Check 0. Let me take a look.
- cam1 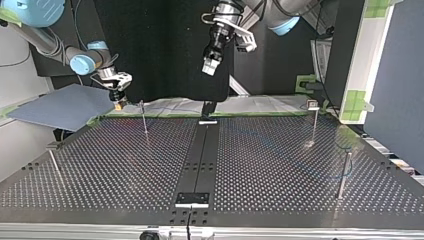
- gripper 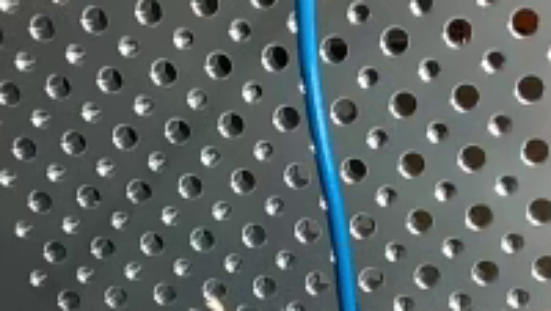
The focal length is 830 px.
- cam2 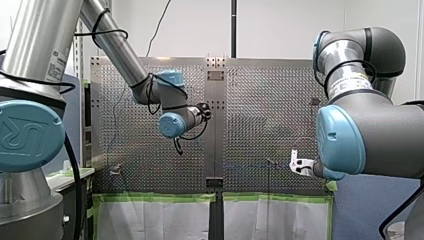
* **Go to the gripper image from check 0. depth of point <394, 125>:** 27 centimetres
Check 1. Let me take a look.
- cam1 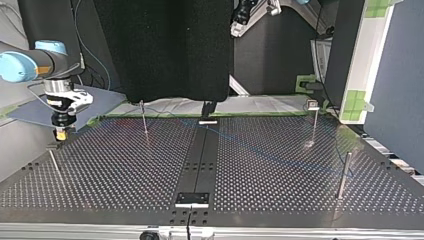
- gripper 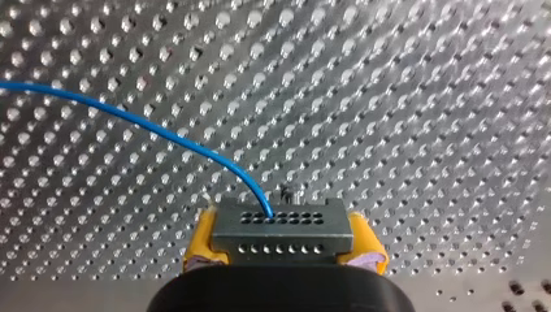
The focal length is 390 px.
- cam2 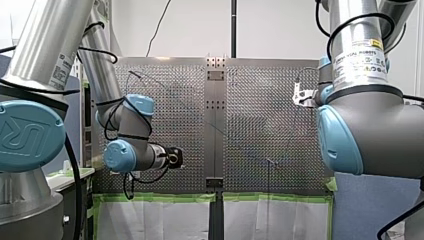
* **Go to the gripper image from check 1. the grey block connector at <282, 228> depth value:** 12 centimetres
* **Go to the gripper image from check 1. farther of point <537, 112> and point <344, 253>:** Point <537, 112>
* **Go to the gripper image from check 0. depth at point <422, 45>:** 26 centimetres
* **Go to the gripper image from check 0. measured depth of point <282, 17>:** 27 centimetres
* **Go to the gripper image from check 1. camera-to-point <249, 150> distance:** 30 centimetres
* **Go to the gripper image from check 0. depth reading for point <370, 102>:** 27 centimetres
